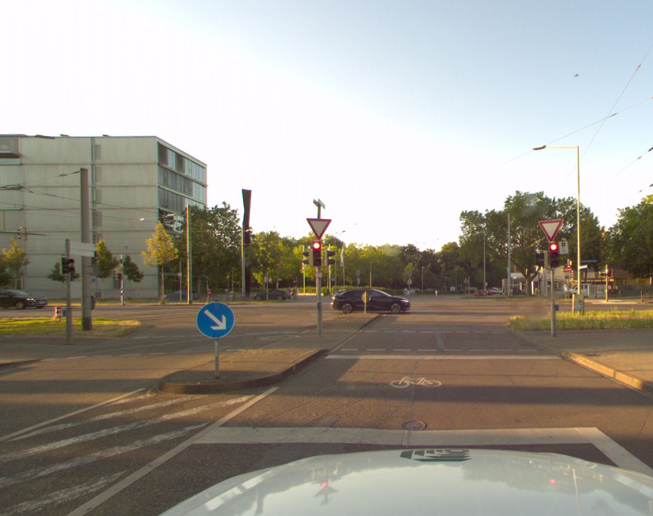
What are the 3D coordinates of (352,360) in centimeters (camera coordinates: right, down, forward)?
(65, 229, 955)

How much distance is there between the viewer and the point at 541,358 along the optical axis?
28.8 feet

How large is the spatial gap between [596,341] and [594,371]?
15.0 feet

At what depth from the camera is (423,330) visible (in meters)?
15.7

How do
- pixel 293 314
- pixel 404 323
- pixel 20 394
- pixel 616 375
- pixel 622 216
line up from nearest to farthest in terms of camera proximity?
1. pixel 616 375
2. pixel 20 394
3. pixel 404 323
4. pixel 293 314
5. pixel 622 216

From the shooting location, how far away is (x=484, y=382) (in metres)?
6.70

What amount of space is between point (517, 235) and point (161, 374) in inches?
2408

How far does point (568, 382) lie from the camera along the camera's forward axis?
625 centimetres

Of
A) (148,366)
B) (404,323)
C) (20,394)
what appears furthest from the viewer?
(404,323)

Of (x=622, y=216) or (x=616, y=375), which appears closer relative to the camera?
(x=616, y=375)

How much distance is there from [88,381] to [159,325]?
44.8 feet

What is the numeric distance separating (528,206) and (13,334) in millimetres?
58751

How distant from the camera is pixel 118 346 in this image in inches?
603

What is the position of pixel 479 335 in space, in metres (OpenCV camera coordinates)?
(5.27, 2.63, 13.63)

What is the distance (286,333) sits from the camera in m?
16.2

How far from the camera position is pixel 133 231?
78.7m

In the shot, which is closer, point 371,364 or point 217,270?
point 371,364

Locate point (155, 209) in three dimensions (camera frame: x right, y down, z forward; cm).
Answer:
(-2629, -755, 7852)

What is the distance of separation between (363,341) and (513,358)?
5.15m

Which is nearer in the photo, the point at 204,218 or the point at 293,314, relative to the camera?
the point at 293,314

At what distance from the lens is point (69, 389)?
27.4ft

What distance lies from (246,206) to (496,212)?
42.2 metres

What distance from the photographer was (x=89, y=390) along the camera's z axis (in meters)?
8.06
